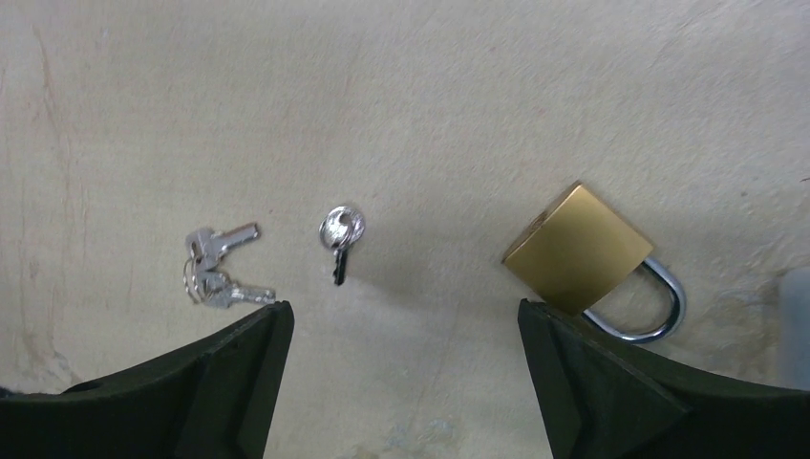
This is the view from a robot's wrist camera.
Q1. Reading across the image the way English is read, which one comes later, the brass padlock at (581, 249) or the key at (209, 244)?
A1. the brass padlock

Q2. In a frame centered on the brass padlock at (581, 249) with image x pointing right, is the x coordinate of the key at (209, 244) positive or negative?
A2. negative

